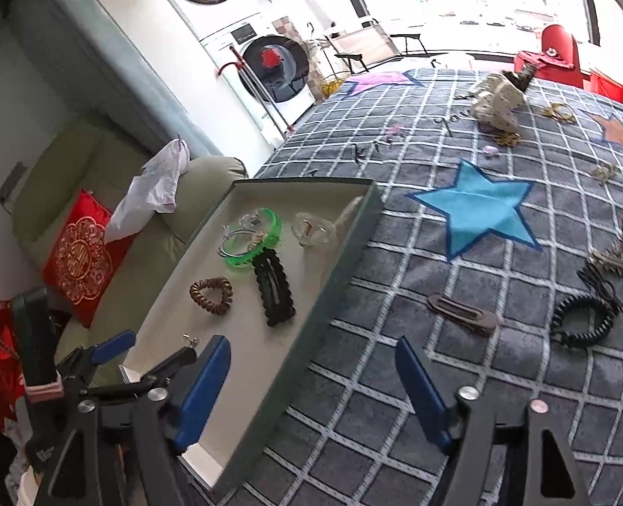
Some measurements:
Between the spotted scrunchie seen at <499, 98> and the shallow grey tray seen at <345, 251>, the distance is 27.0 centimeters.
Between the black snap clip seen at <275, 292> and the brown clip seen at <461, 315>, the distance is 15.6 centimeters.
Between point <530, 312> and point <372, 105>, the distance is 39.5 centimeters.
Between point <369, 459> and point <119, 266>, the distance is 89.3 centimeters.
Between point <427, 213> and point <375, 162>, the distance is 10.8 centimeters.
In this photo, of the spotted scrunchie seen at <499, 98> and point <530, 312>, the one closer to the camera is point <530, 312>.
